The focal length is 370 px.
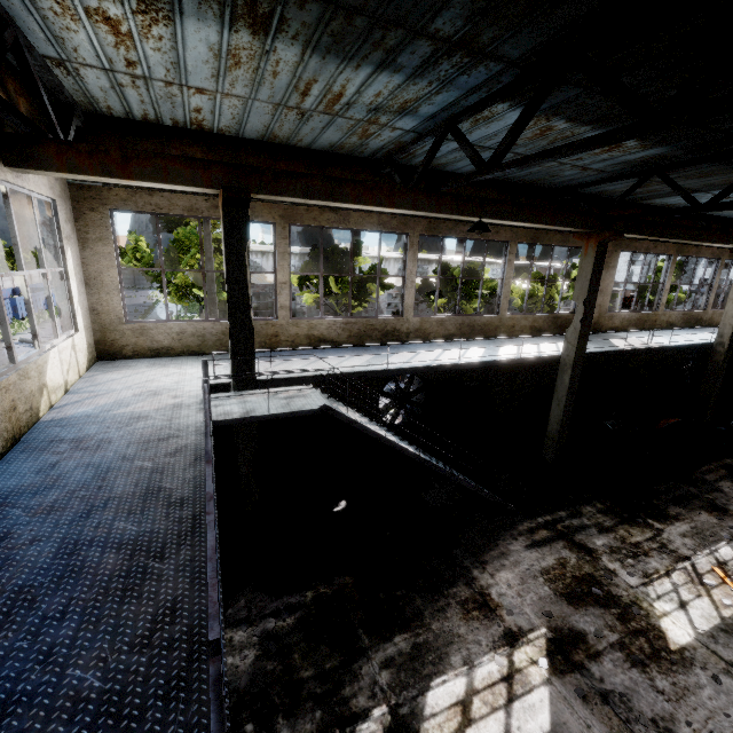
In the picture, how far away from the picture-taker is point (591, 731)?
5.56m

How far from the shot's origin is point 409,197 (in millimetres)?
7879

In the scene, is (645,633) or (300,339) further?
(300,339)

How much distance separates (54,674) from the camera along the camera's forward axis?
236 centimetres

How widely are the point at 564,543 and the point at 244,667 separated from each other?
780 centimetres

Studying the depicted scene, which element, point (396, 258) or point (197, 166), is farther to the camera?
point (396, 258)

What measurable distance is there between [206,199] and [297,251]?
148ft

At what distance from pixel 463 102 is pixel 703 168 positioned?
846cm

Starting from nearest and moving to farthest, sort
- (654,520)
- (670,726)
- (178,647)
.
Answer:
(178,647) → (670,726) → (654,520)

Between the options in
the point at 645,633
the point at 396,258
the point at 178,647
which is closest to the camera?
the point at 178,647

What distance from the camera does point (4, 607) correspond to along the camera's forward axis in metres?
2.78

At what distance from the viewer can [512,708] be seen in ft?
19.0

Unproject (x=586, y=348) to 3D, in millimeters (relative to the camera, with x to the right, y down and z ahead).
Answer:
(7463, -601, 12406)

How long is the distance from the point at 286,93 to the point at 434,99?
2687mm

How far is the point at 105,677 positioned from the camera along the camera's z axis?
2354mm

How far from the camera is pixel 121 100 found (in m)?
7.15

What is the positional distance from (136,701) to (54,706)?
1.55ft

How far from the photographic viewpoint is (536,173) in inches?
445

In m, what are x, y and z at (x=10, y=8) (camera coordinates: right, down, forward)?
(-4.50, -4.53, 4.64)

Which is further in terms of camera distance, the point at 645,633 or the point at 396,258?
the point at 396,258

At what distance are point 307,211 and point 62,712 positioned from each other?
10084 millimetres

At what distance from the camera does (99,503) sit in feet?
13.0

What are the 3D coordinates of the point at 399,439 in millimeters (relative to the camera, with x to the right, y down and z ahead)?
(779, 1736, 8750)
